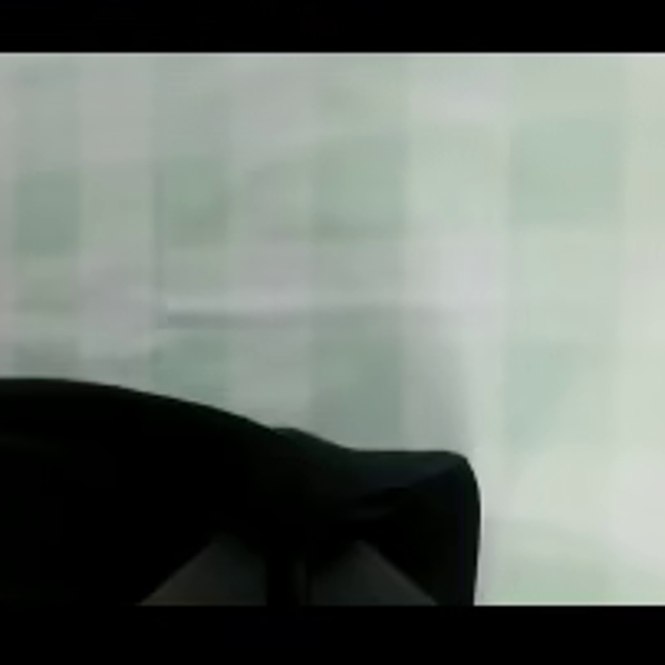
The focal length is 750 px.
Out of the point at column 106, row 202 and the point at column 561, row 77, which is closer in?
point at column 561, row 77
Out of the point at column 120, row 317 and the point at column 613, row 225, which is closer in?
point at column 613, row 225
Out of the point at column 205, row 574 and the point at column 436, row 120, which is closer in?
point at column 205, row 574
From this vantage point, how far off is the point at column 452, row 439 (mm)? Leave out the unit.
312
